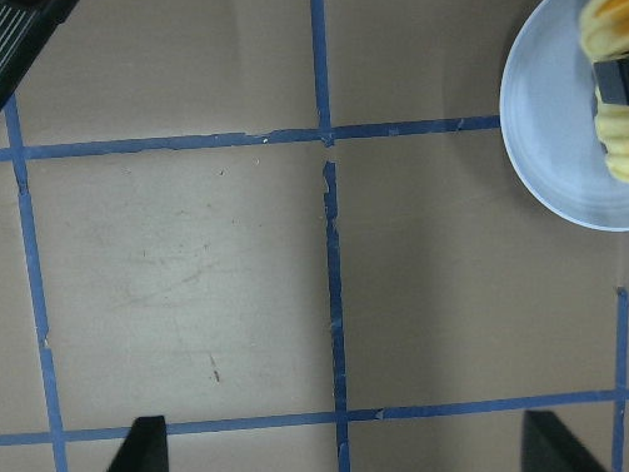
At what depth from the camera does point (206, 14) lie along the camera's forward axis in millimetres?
430

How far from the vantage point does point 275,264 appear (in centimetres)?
47.3

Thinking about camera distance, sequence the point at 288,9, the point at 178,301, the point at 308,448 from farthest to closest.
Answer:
the point at 308,448, the point at 178,301, the point at 288,9

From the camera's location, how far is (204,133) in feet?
1.470

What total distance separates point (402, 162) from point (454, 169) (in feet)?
0.141

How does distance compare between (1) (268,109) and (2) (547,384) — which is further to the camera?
(2) (547,384)

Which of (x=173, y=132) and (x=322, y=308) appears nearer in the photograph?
(x=173, y=132)

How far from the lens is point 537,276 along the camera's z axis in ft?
1.603

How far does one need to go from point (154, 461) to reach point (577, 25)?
444mm

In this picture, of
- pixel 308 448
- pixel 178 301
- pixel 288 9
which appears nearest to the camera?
pixel 288 9

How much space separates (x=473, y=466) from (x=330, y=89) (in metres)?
0.347

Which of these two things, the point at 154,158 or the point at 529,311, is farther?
the point at 529,311

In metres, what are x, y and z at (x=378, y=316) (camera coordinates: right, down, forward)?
(0.053, 0.067, 0.487)

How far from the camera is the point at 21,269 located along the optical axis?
460 mm

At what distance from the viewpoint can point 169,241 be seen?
464 mm

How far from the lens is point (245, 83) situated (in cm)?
44.3

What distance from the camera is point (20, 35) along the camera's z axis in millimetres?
403

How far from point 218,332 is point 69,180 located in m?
0.170

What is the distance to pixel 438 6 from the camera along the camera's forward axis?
44.0 cm

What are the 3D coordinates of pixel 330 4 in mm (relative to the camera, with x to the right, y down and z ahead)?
(12, -175, 435)

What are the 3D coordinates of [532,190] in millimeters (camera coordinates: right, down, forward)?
(167, -35, 450)

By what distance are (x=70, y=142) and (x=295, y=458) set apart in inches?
12.74

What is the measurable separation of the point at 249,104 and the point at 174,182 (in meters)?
0.085
